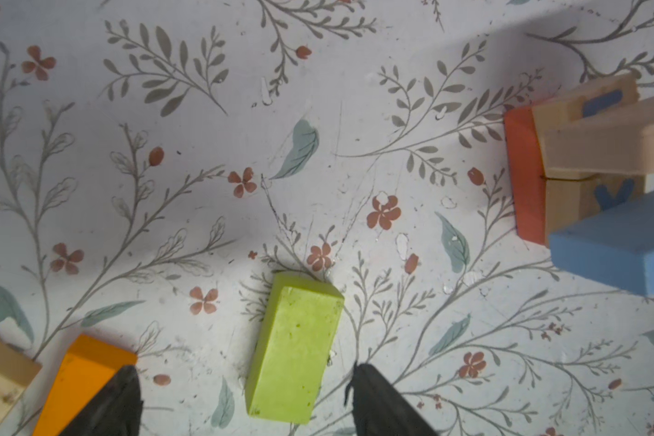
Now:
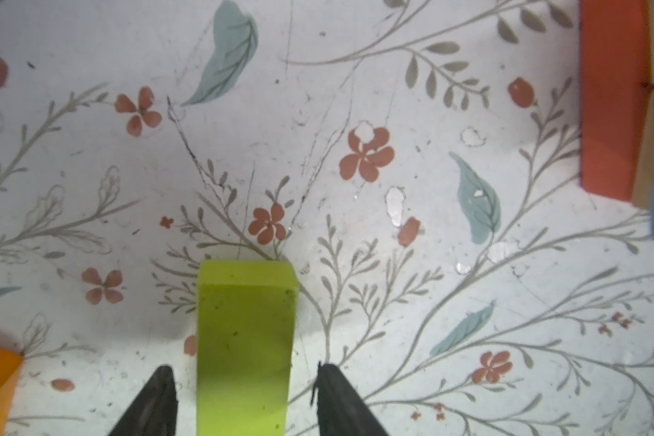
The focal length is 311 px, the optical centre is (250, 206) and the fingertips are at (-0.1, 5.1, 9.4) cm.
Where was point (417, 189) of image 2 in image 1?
[416, 235]
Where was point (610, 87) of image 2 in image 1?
[525, 176]
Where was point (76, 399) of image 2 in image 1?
[170, 392]
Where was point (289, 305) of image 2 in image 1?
[340, 311]
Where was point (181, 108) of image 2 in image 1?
[269, 180]
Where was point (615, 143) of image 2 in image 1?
[532, 209]
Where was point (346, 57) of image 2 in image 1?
[371, 153]
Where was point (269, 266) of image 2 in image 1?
[320, 285]
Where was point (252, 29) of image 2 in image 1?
[316, 135]
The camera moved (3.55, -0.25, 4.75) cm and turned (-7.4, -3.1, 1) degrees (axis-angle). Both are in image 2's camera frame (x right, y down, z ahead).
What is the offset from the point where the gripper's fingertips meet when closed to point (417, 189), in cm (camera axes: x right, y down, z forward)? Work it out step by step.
Match in image 1: (416, 235)
Lens distortion: small
Without the rotation = (416, 235) rotated by (7.4, 3.1, -1) degrees = (438, 192)
Parallax in x = 438 - 417 = 21 px
Pixels from centre = 438 - 250 = 188 px
Depth = (focal length * move right - pixels from centre * move ahead) / parallax = (311 * 3.55 - 188 * 4.75) / 21 = (1104.05 - 893) / 21 = 211.05 / 21 = 10.1 cm
Right of the camera = (x - centre x) * depth / focal length = (417 - 250) * 10.1 / 311 = 5.4 cm
Down from the camera = (y - centre y) * depth / focal length = (189 - 206) * 10.1 / 311 = -0.6 cm
From the fingertips = (right, down, depth) - fingertips = (5.4, -0.6, 10.1) - (-0.1, 5.1, 9.4) = (5.5, -5.7, 0.7) cm
Would closing now pinch that exact spot? no
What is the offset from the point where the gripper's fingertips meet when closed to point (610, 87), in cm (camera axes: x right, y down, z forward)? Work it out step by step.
Match in image 1: (525, 176)
Lens distortion: small
Without the rotation = (525, 176) rotated by (7.4, 3.1, -1) degrees = (562, 127)
Parallax in x = 562 - 610 = -48 px
Pixels from centre = 562 - 250 = 312 px
Depth = (focal length * move right - pixels from centre * move ahead) / parallax = (311 * 3.55 - 312 * 4.75) / (-48) = (1104.05 - 1482) / (-48) = -377.95 / (-48) = 7.9 cm
Right of the camera ≈ 9.2 cm
Down from the camera ≈ -2.8 cm
From the fingertips = (right, down, depth) - fingertips = (9.2, -2.8, 7.9) - (-0.1, 5.1, 9.4) = (9.3, -7.9, -1.5) cm
Would closing now pinch that exact spot? no
